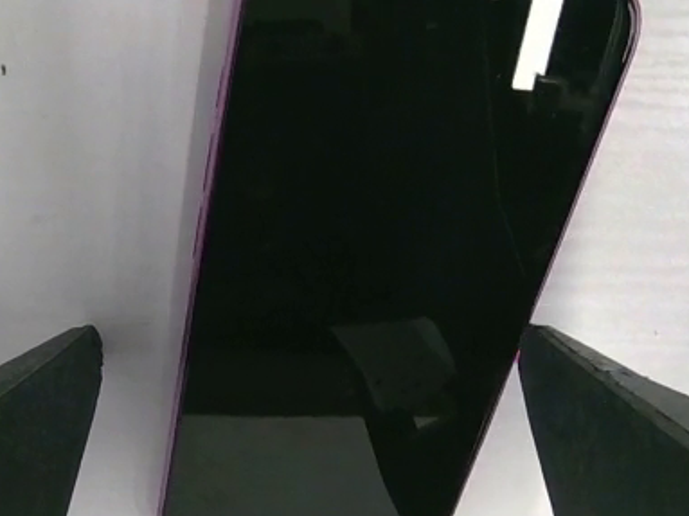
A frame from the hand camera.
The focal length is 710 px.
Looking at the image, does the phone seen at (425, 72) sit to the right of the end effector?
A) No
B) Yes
B) Yes
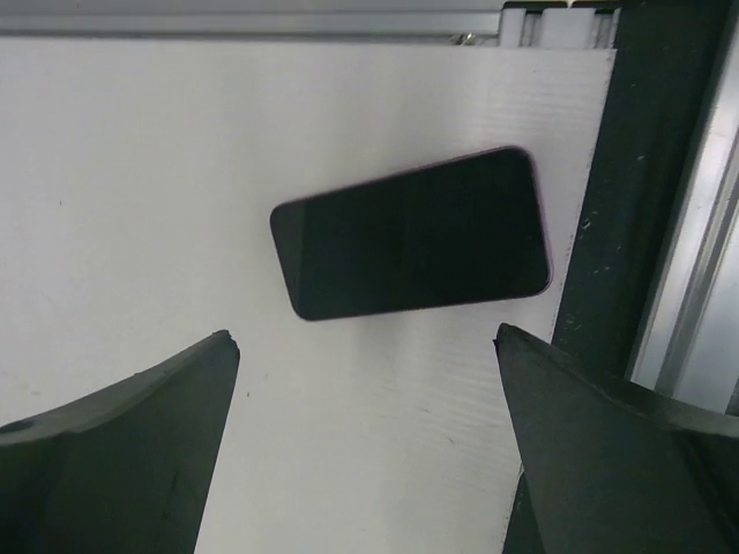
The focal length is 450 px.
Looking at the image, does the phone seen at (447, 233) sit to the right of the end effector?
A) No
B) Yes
B) Yes
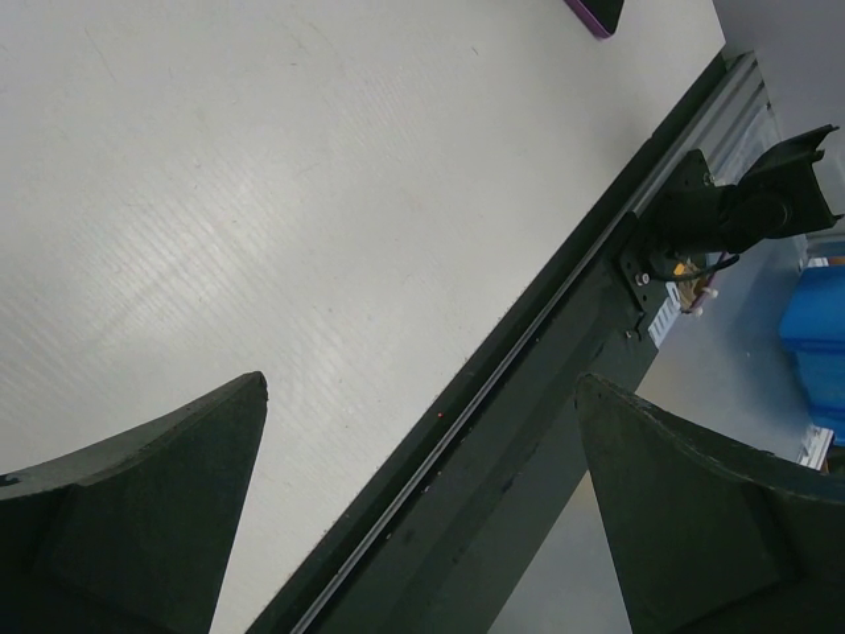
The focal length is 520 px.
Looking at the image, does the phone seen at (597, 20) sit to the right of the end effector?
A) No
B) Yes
B) Yes
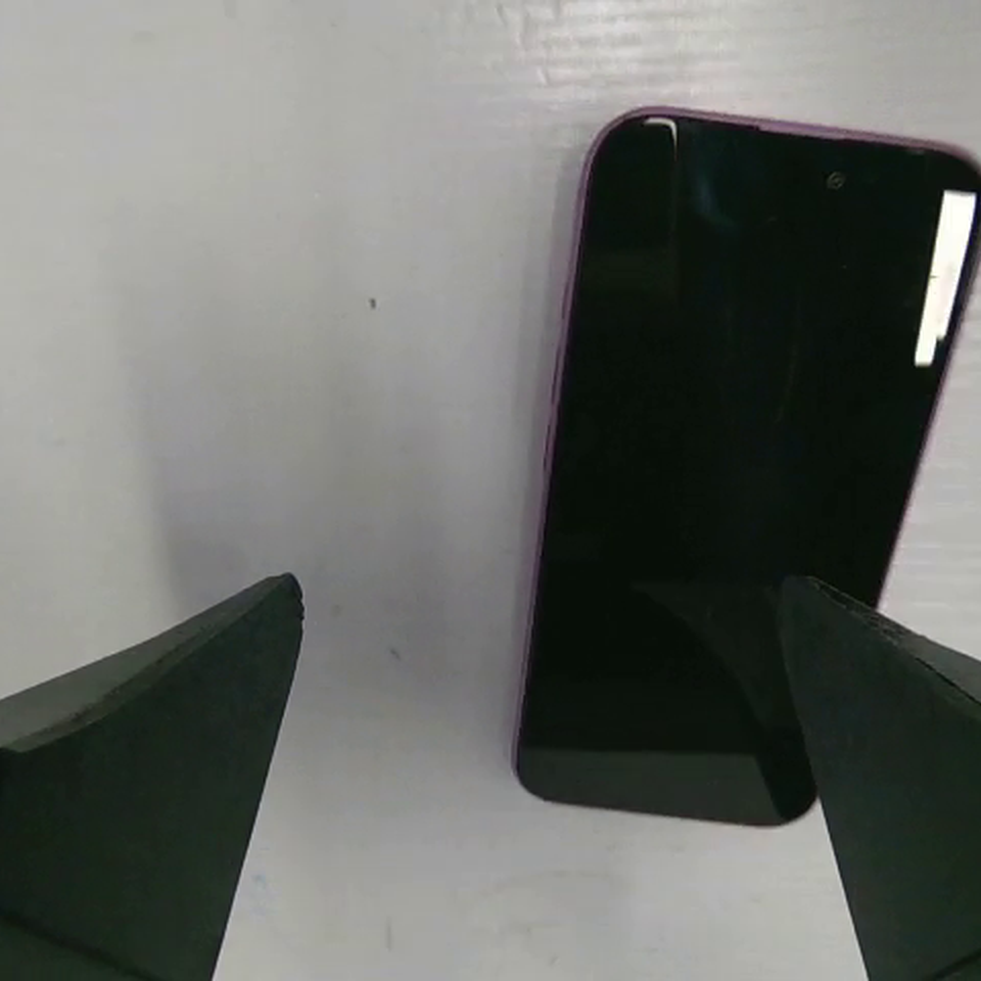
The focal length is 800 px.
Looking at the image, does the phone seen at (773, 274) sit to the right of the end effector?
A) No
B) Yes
B) Yes
